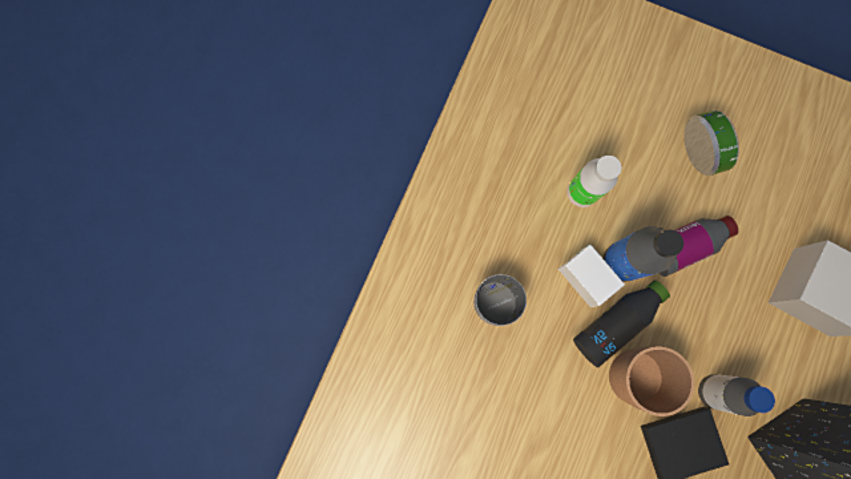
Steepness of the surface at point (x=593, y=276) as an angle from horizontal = 0°
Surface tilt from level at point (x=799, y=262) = 90°
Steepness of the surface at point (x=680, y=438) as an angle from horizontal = 0°
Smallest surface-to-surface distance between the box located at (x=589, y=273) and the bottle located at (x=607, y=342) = 1.4 cm
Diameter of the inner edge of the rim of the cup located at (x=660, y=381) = 7.6 cm
